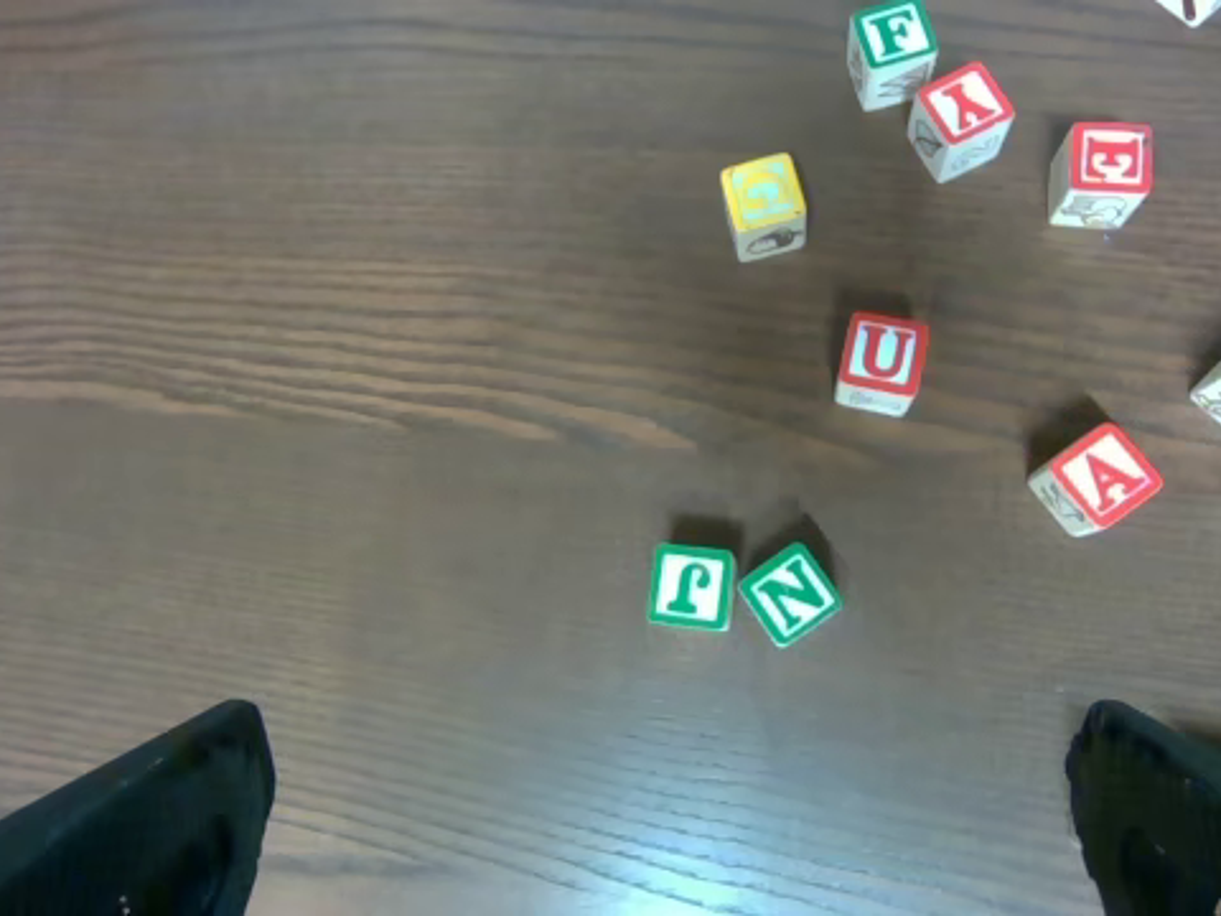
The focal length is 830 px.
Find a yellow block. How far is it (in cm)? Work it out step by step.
Location: (764, 207)
Opposite edges: (753, 159), (777, 255)
Apparent size = √((777 − 753)² + (255 − 159)²) = 99 px
Actual size ≈ 4.1 cm
Distance = focal length × actual size / apparent size = 830 × 4.1 / 99 = 34.4 cm
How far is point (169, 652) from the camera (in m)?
0.373
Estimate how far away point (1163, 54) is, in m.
0.362
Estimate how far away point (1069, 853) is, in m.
0.304
